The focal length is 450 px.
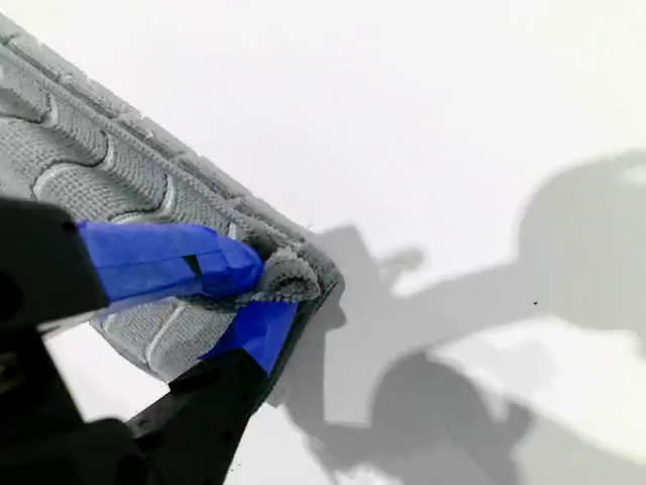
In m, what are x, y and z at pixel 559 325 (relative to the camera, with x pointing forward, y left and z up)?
(0.147, -0.075, -0.027)

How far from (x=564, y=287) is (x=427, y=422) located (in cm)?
7.2

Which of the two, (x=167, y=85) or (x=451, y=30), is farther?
(x=167, y=85)

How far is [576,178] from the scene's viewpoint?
13.3cm

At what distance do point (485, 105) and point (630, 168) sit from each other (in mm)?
44

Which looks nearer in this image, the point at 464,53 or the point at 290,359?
the point at 464,53

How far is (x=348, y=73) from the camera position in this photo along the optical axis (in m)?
0.144

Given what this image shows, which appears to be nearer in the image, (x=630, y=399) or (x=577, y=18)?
(x=577, y=18)

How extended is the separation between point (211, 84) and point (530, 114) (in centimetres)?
10.4

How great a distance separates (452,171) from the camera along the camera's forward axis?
14.3 centimetres

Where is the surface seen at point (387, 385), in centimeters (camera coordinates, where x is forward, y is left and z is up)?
(17.4, -2.3, -5.4)

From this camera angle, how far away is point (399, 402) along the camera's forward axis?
17.4cm

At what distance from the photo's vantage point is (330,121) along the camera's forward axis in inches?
5.93

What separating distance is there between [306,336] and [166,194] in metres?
0.075

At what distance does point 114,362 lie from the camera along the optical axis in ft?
0.706

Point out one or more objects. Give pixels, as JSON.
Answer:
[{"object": "towel", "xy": [92, 172]}]

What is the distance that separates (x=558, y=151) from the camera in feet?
0.436

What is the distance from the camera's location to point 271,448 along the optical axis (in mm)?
201
